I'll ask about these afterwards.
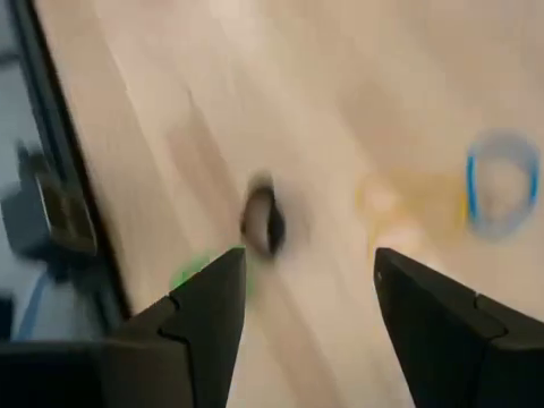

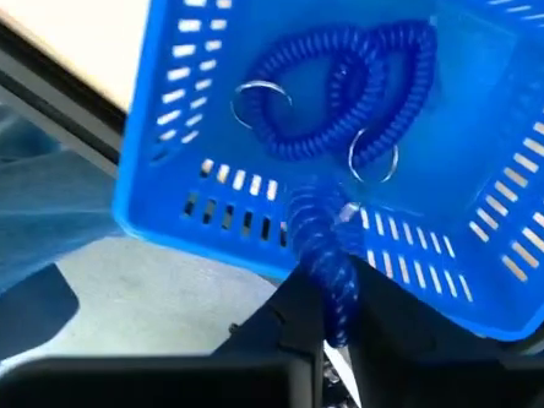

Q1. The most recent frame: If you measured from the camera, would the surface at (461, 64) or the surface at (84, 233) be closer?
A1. That would be the surface at (461, 64).

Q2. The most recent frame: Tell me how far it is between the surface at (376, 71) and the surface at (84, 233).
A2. Approximately 0.450m.

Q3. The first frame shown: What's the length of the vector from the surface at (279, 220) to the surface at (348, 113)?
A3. They're about 0.100m apart.

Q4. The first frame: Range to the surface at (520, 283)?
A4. It's roughly 0.223m from the lens.

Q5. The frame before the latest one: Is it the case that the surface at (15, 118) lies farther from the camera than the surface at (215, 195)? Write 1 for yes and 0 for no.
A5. 1

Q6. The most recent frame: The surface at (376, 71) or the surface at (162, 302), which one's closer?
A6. The surface at (376, 71) is closest.

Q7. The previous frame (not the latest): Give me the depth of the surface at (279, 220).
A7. Close to 0.249m.

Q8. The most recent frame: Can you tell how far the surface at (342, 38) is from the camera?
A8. Roughly 0.134m from the viewpoint.

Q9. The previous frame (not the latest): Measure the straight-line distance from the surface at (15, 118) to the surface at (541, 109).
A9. The distance is about 1.619m.

